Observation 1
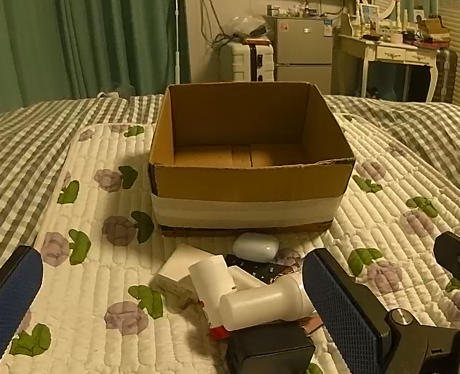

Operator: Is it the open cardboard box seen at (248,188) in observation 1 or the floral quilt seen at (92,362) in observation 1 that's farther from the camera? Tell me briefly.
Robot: The open cardboard box, by depth.
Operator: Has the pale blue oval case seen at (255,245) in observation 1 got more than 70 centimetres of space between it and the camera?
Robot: no
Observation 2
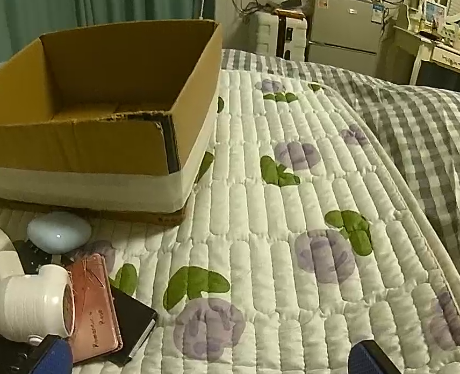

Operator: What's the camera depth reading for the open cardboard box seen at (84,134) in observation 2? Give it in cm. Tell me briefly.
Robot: Close to 19.8 centimetres.
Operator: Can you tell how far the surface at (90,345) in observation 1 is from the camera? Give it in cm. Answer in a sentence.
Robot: That's 23.2 centimetres.
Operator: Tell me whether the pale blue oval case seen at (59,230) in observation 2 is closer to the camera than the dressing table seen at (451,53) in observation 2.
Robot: yes
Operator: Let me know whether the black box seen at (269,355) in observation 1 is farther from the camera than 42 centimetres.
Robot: no
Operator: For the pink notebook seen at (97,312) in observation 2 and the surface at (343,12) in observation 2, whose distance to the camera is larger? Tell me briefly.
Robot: The surface at (343,12) in observation 2, I'd say.
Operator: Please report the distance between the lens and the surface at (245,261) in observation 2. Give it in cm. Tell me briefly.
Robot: Somewhere near 23.0 centimetres.
